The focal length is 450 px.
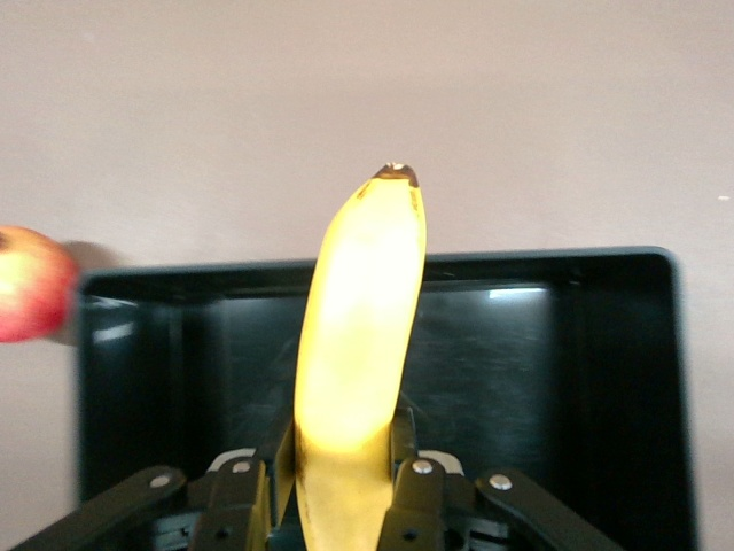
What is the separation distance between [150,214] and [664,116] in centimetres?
39.5

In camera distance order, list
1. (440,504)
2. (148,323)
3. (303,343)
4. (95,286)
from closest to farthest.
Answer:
(440,504), (303,343), (95,286), (148,323)

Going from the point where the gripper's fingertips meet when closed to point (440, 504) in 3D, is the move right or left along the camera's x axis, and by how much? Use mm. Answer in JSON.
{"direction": "right", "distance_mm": 26}

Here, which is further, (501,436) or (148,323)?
(501,436)

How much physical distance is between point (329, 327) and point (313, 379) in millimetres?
17

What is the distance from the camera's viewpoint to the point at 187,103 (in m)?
0.34

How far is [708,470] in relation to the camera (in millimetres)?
315

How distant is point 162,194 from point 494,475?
0.32 meters

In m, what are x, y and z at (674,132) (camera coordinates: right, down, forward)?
(0.226, -0.110, 0.328)

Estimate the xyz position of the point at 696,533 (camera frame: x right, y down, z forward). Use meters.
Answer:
(0.158, 0.123, 0.215)

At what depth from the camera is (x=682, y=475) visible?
0.22 metres

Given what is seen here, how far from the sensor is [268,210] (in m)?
0.34

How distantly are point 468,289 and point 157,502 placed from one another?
258 mm

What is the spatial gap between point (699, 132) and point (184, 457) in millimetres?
445

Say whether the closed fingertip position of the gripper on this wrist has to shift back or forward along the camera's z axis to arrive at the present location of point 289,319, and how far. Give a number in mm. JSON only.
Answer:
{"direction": "forward", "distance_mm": 166}

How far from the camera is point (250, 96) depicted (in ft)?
1.12

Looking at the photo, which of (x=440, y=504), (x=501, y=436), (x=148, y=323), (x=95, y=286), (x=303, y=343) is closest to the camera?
(x=440, y=504)

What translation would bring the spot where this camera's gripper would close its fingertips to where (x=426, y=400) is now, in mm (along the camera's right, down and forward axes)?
(50, 24, 158)

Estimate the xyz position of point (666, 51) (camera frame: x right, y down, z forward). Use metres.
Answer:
(0.222, -0.172, 0.331)

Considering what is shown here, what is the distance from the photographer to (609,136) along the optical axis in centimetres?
32.9

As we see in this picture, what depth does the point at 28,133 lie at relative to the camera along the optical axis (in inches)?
13.68

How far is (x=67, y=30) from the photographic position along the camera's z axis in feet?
1.15

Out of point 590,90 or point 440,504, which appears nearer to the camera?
point 440,504

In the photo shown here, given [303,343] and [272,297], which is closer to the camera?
[303,343]

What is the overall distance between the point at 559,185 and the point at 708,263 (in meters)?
0.12

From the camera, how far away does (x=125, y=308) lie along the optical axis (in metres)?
0.26

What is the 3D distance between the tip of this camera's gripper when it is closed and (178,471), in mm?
65
